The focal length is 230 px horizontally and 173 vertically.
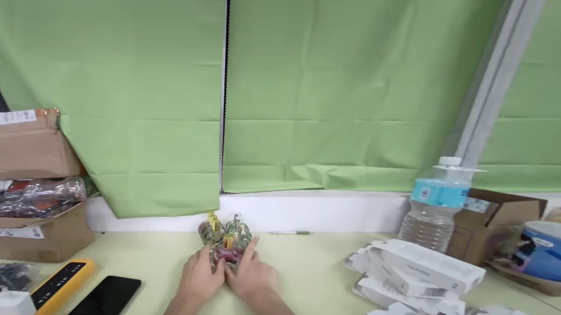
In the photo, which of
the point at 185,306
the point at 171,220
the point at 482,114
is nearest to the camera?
the point at 185,306

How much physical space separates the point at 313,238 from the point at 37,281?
0.671m

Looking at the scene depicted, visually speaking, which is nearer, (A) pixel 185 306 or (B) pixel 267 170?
(A) pixel 185 306

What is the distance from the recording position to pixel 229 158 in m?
0.690

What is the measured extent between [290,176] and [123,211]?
1.715 feet

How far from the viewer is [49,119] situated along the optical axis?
16.08 inches

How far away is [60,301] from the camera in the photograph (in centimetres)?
27.4

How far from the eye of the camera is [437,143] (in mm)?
898

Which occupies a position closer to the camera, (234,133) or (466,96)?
(234,133)

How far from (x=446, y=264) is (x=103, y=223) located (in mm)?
786

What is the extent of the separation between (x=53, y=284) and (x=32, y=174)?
1.093 ft

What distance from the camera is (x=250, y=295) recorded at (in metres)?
0.374

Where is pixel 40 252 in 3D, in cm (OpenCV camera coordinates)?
(-52.5, 28.0, 36.3)

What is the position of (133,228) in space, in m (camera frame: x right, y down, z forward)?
(-0.432, 0.284, 0.582)

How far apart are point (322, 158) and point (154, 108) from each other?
53.4cm

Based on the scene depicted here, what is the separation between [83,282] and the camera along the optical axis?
0.326 m

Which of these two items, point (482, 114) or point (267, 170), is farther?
point (482, 114)

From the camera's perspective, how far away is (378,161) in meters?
0.864

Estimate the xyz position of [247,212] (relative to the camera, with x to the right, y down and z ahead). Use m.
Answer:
(-0.093, 0.205, 0.641)

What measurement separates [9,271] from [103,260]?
17.0 centimetres

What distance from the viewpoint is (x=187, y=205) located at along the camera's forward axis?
1.872 feet

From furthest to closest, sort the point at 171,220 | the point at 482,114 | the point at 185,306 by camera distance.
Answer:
the point at 482,114 > the point at 171,220 > the point at 185,306

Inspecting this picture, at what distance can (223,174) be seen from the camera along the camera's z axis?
0.700 metres
